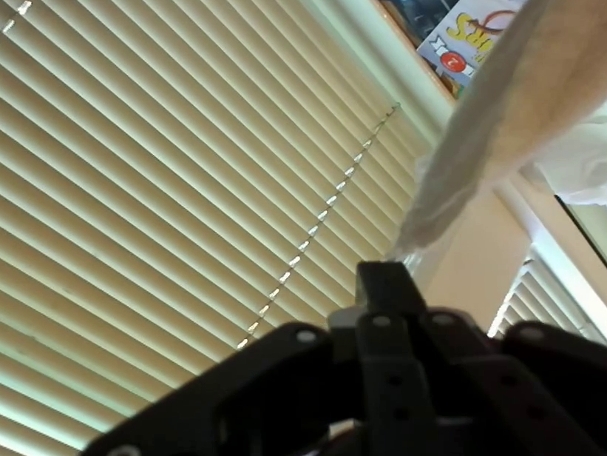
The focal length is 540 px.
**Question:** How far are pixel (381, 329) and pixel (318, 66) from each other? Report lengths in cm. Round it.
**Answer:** 44cm

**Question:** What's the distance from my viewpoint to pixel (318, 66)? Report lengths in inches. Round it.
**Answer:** 21in

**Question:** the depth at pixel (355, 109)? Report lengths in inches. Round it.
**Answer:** 22in

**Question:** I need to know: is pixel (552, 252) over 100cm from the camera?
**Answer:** no

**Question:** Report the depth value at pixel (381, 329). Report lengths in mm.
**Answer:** 125mm

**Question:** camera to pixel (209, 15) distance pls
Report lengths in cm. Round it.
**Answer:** 47cm

